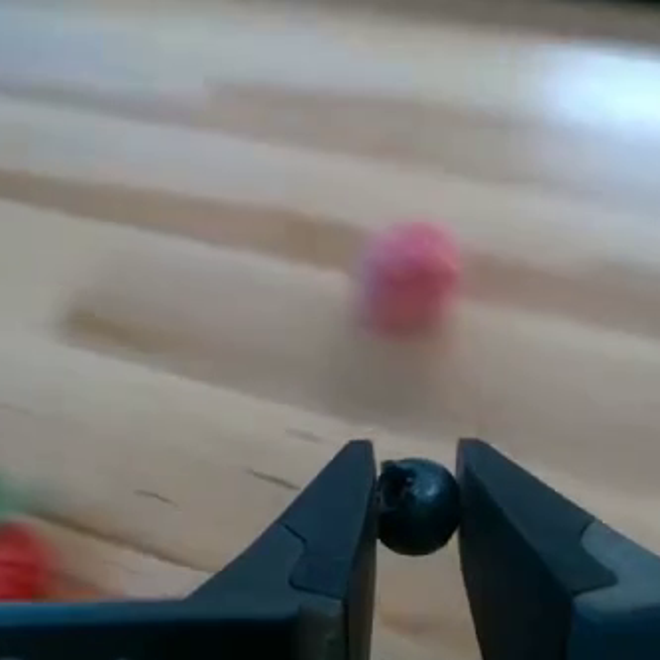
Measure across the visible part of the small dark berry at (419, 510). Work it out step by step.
Physical size ≈ 1.5 cm
Edges: (419, 458), (419, 555)
Size in pixels = 555 - 458 = 97 px
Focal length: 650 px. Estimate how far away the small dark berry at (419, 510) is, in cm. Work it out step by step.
Distance = focal length × physical size / size in pixels = 650 × 1.5 / 97 = 10.1 cm
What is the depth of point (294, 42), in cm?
24.1
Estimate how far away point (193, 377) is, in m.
0.176
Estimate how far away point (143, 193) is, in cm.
21.0
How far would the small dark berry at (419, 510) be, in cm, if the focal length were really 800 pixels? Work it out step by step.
Distance = focal length × physical size / size in pixels = 800 × 1.5 / 97 = 12.4 cm
